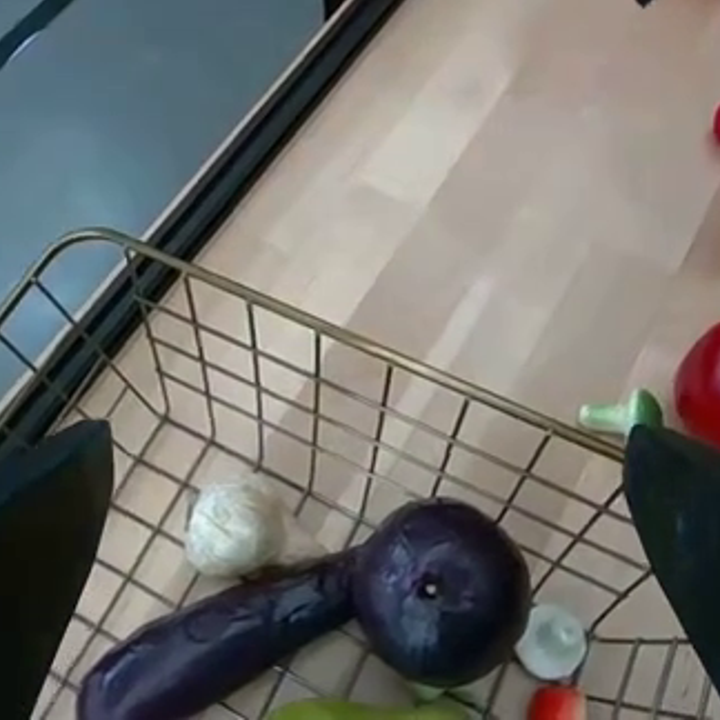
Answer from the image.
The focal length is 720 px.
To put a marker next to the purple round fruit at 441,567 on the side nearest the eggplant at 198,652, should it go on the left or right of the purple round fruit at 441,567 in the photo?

left

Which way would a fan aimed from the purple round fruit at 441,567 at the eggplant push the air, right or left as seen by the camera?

left

